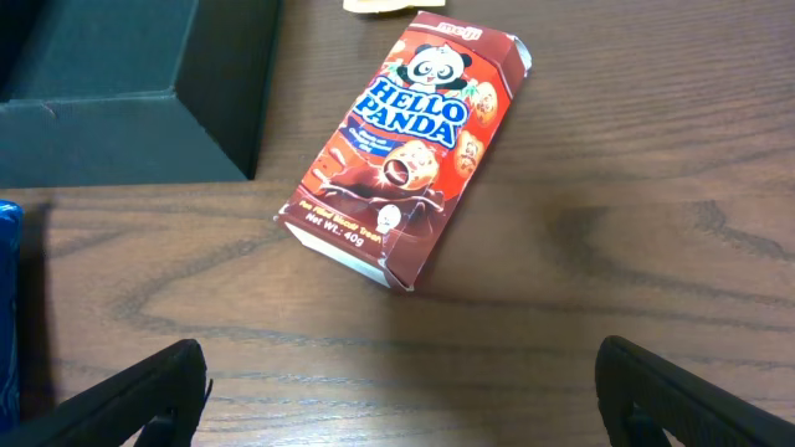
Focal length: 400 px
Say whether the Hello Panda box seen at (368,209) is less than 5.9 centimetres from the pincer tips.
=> no
